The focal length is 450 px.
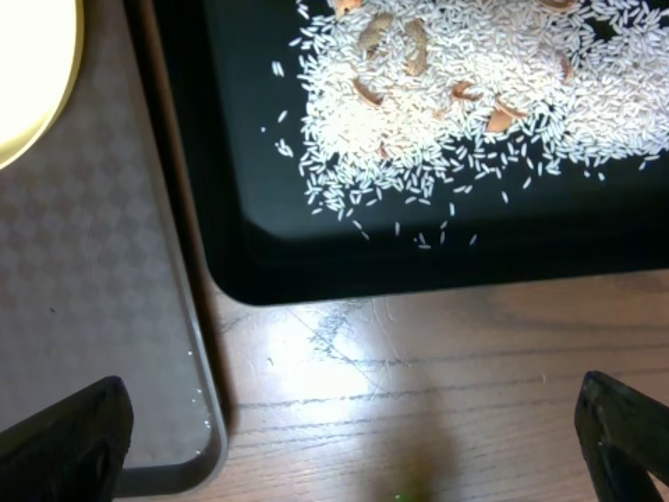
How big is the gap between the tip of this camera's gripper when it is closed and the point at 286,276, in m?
0.16

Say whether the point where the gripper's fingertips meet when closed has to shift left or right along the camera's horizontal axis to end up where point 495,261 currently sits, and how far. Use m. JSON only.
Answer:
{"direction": "right", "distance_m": 0.084}

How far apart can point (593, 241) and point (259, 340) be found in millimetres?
199

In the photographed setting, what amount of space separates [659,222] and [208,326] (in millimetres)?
263

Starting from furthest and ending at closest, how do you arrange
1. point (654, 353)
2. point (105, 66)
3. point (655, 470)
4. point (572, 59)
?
point (654, 353) → point (105, 66) → point (572, 59) → point (655, 470)

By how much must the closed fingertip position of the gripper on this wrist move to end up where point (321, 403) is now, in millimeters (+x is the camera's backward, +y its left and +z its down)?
(-192, 10, 62)

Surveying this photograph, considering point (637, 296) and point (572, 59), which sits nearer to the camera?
point (572, 59)

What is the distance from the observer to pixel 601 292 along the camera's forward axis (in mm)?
254

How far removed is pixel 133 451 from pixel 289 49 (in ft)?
0.90

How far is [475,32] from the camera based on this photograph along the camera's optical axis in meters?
0.22

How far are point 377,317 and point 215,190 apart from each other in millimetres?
117

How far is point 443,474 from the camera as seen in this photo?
295 millimetres

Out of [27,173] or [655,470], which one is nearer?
[655,470]

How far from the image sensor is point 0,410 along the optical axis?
12.02 inches

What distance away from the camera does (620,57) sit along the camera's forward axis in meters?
0.21

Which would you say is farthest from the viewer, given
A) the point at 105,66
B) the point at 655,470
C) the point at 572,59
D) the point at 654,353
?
the point at 654,353

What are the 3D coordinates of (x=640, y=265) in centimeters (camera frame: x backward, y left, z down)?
(-21.4, -14.8, 0.7)

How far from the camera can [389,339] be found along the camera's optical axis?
0.27 metres

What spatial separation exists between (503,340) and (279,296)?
13.6 centimetres

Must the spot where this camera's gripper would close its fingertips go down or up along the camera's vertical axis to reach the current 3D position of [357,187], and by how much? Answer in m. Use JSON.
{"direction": "up", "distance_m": 0.069}

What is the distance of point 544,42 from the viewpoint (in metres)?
0.22

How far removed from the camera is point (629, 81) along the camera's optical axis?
0.715 feet

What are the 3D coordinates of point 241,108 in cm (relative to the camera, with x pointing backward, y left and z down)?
(-23.8, 4.9, -7.5)

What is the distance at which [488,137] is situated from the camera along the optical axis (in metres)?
0.23

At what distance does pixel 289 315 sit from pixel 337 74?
13.8 centimetres

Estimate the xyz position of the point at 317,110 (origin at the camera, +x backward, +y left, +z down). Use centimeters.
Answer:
(-23.4, 0.9, -7.3)
